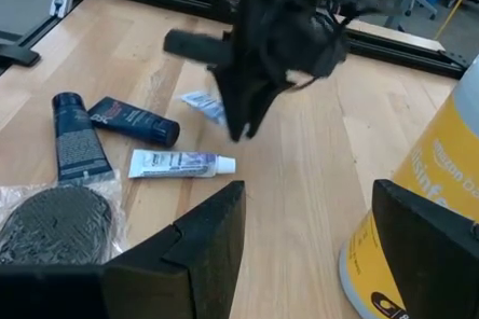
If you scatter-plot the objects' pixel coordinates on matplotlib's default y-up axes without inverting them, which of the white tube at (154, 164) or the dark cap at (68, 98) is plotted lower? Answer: The dark cap.
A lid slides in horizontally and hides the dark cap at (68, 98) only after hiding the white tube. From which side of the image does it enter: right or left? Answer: Right.
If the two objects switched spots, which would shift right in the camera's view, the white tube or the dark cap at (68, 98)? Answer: The dark cap.
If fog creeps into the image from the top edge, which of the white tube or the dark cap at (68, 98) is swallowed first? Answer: The dark cap.
